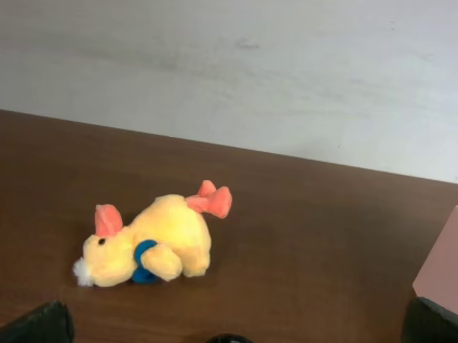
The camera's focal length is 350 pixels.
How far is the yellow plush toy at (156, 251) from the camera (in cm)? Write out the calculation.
Actual size ≈ 6.6 cm
Opposite edges: (146, 208), (163, 279)
Apparent size = √((163 − 146)² + (279 − 208)²) = 73 px
Distance = focal length × actual size ÷ apparent size = 350 × 6.6 ÷ 73 = 31.6 cm
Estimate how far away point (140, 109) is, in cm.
59.7
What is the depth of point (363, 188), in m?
0.554
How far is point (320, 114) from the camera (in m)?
0.578
